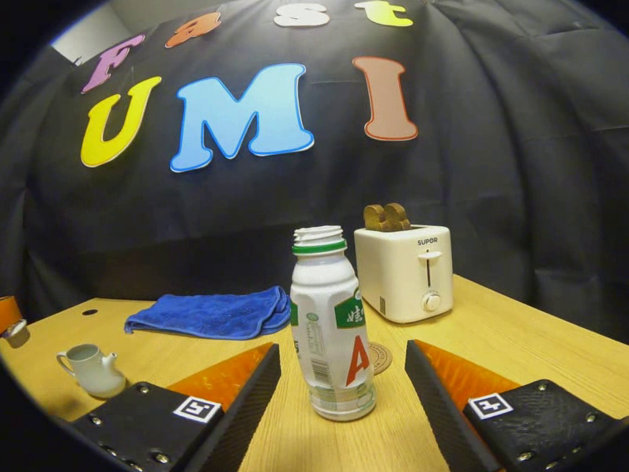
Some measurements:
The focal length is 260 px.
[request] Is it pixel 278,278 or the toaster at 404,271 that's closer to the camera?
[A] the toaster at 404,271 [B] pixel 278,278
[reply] A
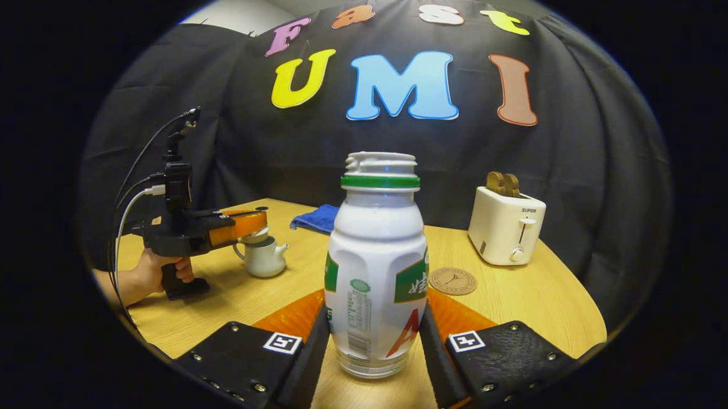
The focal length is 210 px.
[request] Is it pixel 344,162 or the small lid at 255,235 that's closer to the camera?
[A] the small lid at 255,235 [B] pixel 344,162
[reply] A
